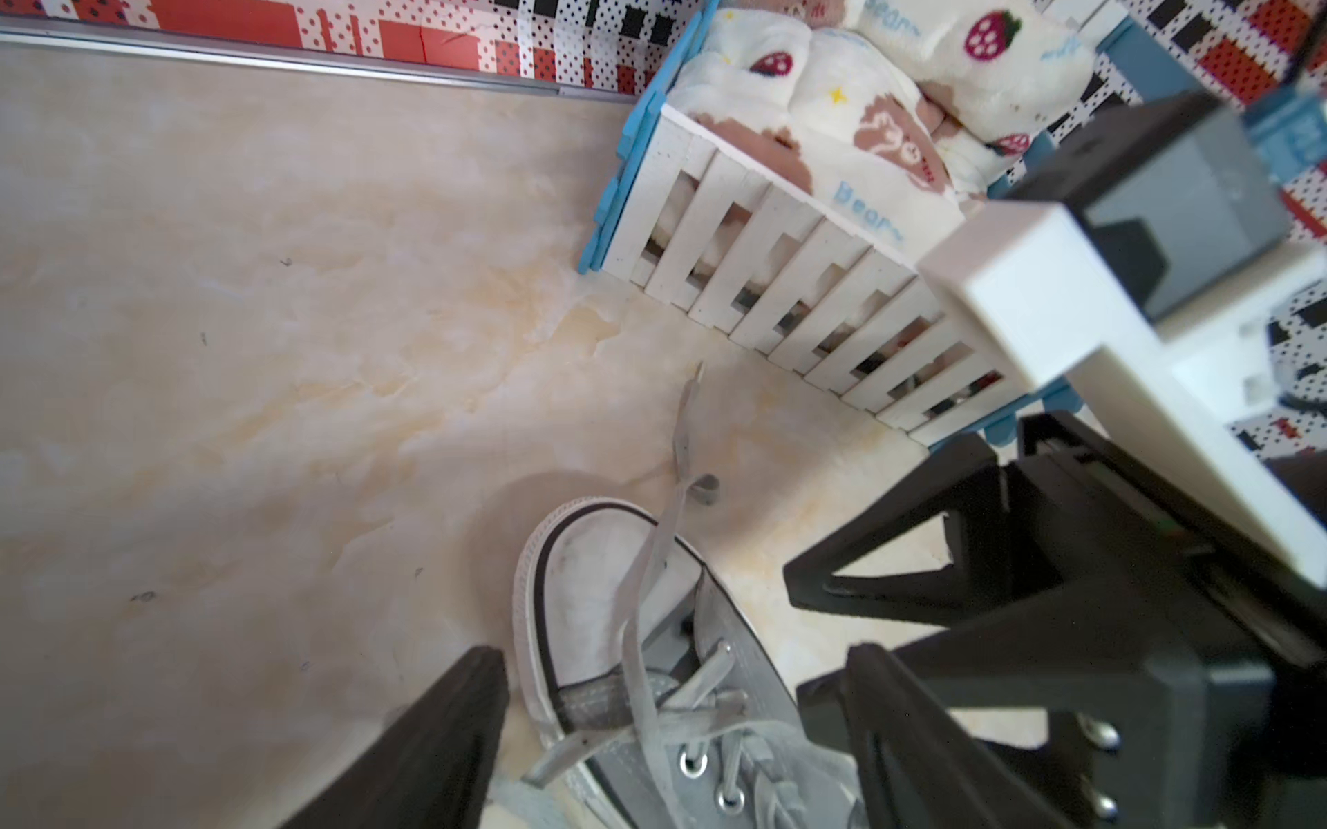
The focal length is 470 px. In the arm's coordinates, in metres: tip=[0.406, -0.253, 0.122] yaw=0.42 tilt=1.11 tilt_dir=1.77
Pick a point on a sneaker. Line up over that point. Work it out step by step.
Sneaker: at (661, 706)
Going straight down, the gripper lands at: (577, 701)
Offset right in the image ~ 0.028 m
Offset up in the image ~ -0.001 m
Image right, in the arm's axes = (cos(yaw), sin(yaw)) = (cos(0.42), sin(0.42)) = (0.913, 0.408)
Image up, in the arm's axes = (-sin(yaw), cos(yaw)) = (-0.408, 0.913)
Move = offset right * image right + offset up * image up = 0.028 * (0.913, 0.408) + (-0.001) * (-0.408, 0.913) = (0.026, 0.011) m
Target = tip + move = (0.406, -0.253) + (0.026, 0.011) = (0.432, -0.242) m
Distance to move = sqrt(0.026**2 + 0.011**2) = 0.028 m
Lined up already (within 0.02 m)? 0.028 >= 0.02, so no
